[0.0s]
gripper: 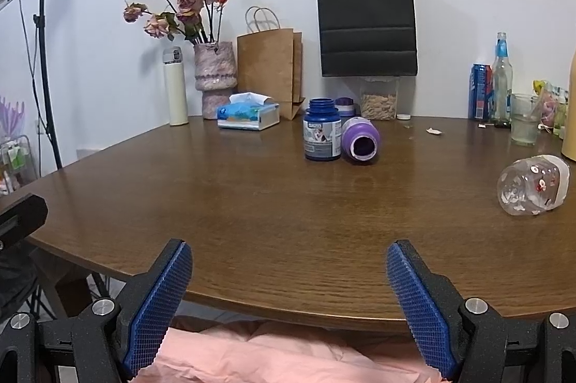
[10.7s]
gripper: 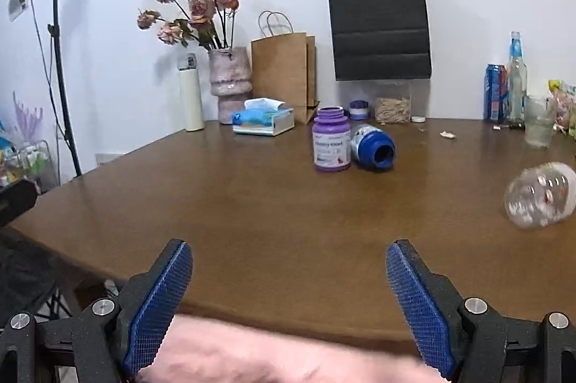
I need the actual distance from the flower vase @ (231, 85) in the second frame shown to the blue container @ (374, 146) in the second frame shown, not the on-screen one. Just about 57.8 cm.
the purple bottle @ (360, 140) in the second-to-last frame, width 6.1 cm, roughly.
